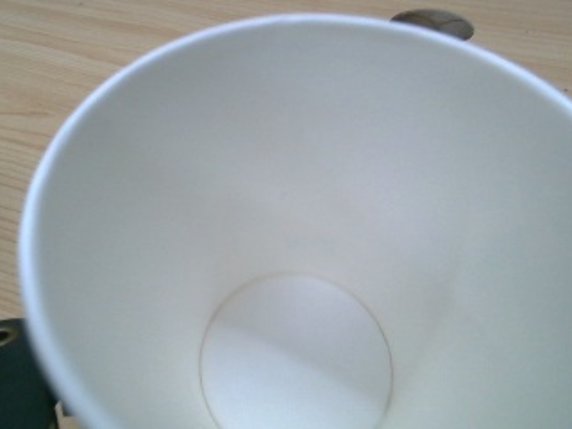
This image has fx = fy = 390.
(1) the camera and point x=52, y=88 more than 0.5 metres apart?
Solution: nope
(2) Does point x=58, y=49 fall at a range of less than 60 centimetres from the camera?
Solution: yep
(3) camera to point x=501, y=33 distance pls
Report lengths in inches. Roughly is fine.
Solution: ~9 inches
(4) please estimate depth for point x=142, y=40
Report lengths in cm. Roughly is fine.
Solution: ~25 centimetres
